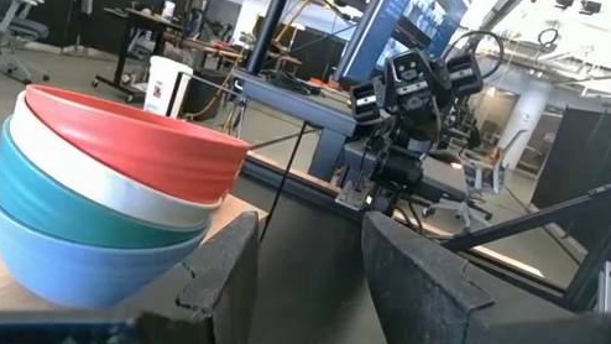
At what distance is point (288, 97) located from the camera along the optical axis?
1220 millimetres

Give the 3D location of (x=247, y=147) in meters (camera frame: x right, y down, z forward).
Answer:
(-0.040, -0.017, 0.270)

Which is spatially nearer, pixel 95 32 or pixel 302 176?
pixel 302 176

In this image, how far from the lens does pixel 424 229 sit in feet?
2.69

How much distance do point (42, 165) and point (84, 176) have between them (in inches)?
0.93

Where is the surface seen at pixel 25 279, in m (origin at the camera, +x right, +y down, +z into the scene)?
(-0.166, 0.064, 0.226)

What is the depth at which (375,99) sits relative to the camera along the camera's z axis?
61.7cm

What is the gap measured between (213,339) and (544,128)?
16.041 feet

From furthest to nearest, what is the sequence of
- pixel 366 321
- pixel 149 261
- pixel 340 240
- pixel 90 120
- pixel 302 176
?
pixel 302 176 → pixel 340 240 → pixel 366 321 → pixel 149 261 → pixel 90 120

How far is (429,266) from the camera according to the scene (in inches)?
2.95

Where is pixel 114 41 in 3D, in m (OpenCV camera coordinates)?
(-2.145, -1.464, 4.279)

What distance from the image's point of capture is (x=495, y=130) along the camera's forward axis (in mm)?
4406

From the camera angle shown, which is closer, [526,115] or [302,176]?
[302,176]

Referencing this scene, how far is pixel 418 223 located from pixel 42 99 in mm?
726

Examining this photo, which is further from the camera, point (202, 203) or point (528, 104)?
point (528, 104)

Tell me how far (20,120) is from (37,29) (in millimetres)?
3999

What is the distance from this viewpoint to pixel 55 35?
12.601 ft

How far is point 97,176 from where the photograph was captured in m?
0.20

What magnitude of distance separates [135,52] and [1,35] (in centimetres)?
120.8

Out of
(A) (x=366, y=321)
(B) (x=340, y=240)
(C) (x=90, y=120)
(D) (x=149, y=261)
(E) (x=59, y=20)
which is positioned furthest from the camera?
(E) (x=59, y=20)

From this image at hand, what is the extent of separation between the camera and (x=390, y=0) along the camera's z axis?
979 millimetres

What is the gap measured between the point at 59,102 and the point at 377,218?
180 mm

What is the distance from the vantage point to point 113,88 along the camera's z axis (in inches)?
155.66
